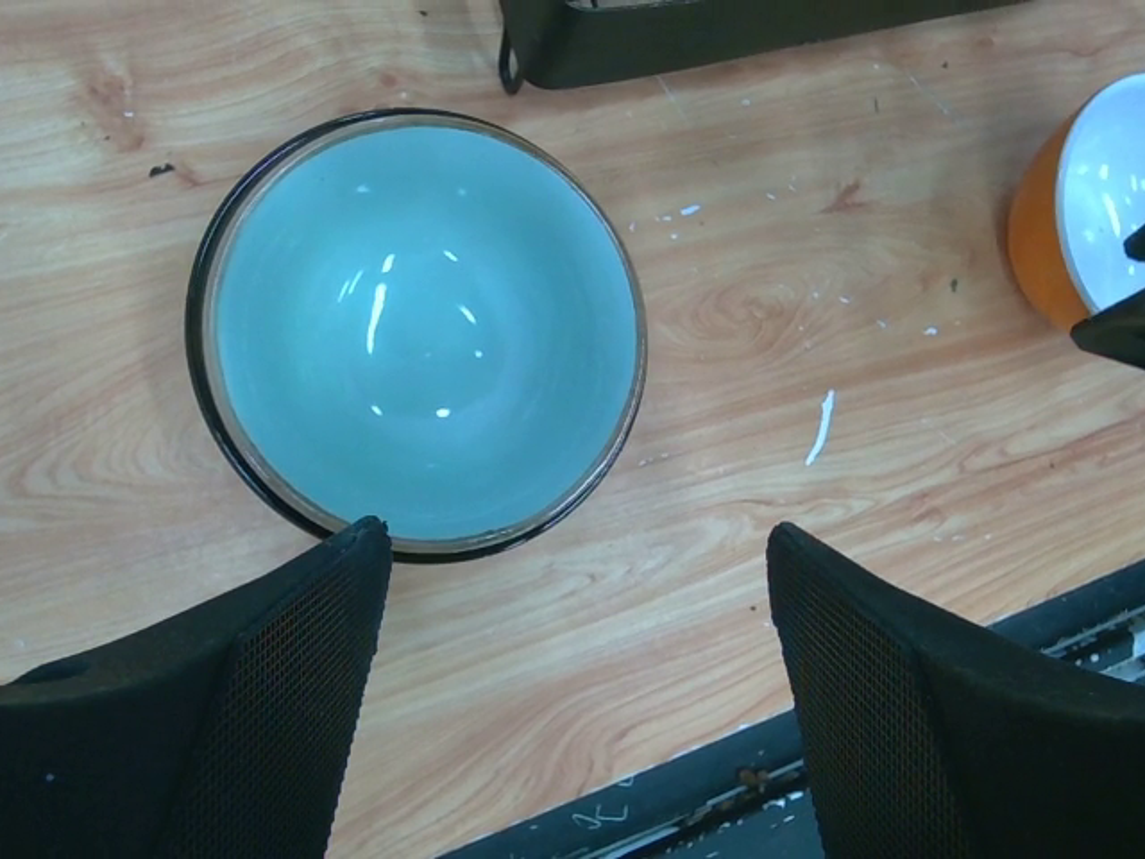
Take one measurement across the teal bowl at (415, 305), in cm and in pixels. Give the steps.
Physical size ≈ 12.6 cm
Opposite edges: (194, 266), (640, 399)
Size in pixels = √((640 - 194)² + (399 - 266)²) = 465 px
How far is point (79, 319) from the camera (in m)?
0.25
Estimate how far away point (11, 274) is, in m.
0.25
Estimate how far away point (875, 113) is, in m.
0.34
